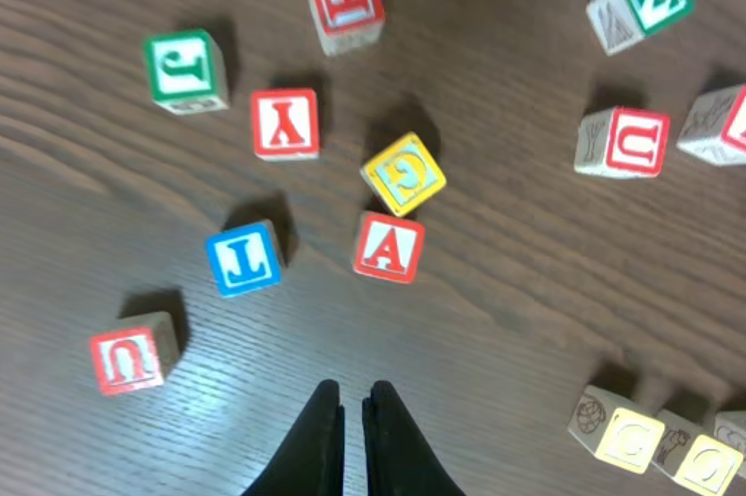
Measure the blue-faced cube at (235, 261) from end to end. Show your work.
Real size ≈ 3.2 cm
Edge pixels: (210, 269), (275, 250)
Size in pixels = √((275 − 210)² + (269 − 250)²) = 68 px
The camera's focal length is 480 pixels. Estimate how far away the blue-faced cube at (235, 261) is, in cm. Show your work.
Distance from the camera = focal length × real size / size in pixels = 480 × 3.2 / 68 = 22.6 cm
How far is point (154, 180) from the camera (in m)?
0.251
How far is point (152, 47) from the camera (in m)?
0.216
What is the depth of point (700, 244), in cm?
27.1
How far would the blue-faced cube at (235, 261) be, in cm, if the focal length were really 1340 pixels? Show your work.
Distance from the camera = focal length × real size / size in pixels = 1340 × 3.2 / 68 = 63.1 cm
